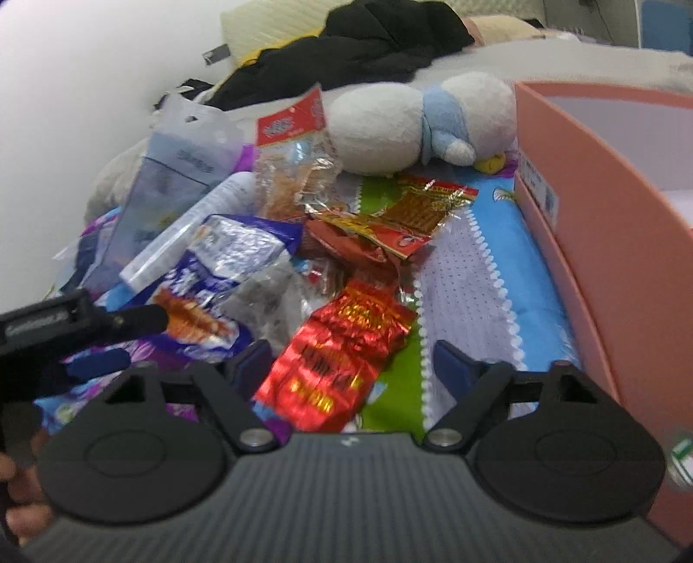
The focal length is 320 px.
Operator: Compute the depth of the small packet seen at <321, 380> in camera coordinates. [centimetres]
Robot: 17.5 centimetres.
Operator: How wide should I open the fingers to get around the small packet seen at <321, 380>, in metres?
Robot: 0.055 metres.
